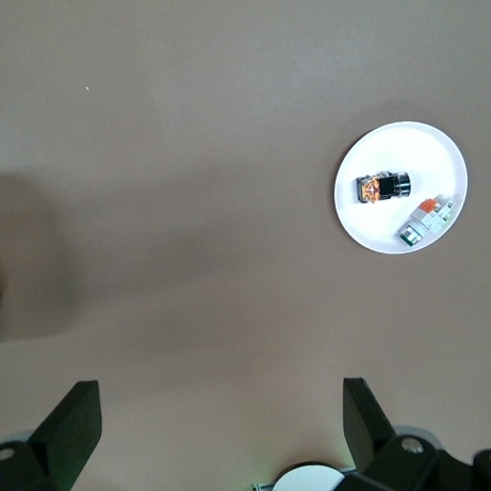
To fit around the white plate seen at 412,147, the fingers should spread 18.3 cm.
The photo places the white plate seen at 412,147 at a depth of 56.2 cm.
